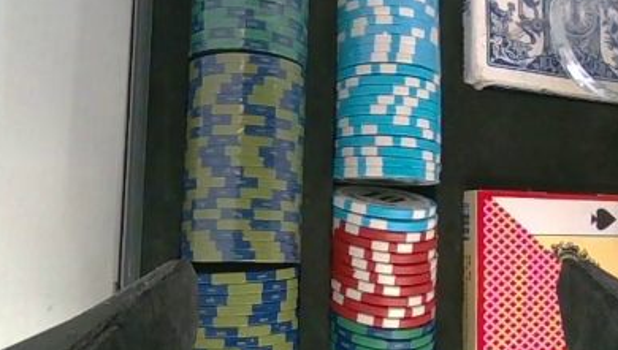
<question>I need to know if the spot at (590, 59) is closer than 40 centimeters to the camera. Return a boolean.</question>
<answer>True</answer>
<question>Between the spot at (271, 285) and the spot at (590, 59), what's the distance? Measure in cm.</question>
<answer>Around 15.9 centimeters.</answer>
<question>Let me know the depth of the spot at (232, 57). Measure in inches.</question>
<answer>Around 8.7 inches.</answer>
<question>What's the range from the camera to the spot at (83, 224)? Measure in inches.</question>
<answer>Around 10.4 inches.</answer>
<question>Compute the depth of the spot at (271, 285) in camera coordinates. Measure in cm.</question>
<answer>Around 21.6 centimeters.</answer>
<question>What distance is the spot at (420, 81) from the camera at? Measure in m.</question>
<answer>Around 0.236 meters.</answer>
